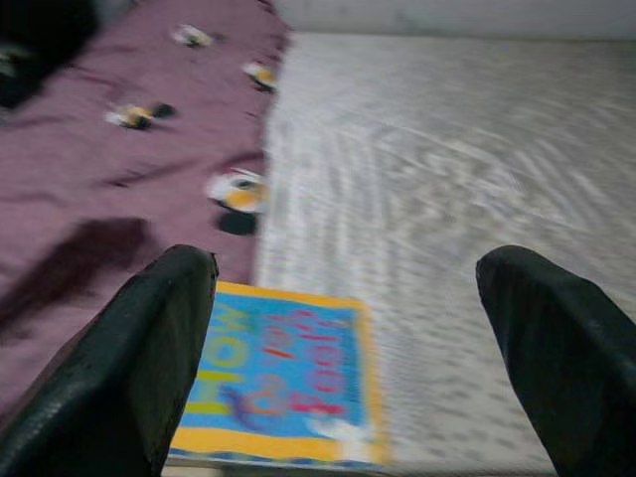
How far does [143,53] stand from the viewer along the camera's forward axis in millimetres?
975

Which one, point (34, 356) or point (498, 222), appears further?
point (498, 222)

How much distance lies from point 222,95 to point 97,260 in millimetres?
526

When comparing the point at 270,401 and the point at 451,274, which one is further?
the point at 451,274

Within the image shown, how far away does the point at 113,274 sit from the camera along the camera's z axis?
0.386 metres

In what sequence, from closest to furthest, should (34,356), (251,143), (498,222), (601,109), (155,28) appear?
(34,356) < (498,222) < (251,143) < (601,109) < (155,28)

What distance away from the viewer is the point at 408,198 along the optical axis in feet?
1.900

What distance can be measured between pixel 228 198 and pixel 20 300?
0.840 ft

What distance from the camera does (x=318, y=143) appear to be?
704mm

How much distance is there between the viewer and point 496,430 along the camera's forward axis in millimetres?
322

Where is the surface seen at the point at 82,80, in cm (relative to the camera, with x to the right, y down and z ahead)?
(-48.8, -32.2, 85.1)

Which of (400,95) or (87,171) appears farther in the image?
(400,95)

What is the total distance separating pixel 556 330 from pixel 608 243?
21.59 inches

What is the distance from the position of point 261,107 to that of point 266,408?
617 mm

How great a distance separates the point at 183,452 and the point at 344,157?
49.8 cm

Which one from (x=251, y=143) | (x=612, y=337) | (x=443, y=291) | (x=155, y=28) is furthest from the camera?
(x=155, y=28)

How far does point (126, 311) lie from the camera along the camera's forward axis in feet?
0.212

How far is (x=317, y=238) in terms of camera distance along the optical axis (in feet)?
1.655

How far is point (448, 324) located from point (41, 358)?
0.347 meters

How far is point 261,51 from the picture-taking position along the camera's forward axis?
102.0 centimetres

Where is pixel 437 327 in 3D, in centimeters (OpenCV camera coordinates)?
(12.0, 9.1, 40.1)

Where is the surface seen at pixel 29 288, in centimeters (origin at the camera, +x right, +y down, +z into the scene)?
(-23.3, 4.4, 33.2)

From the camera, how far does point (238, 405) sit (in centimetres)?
30.8
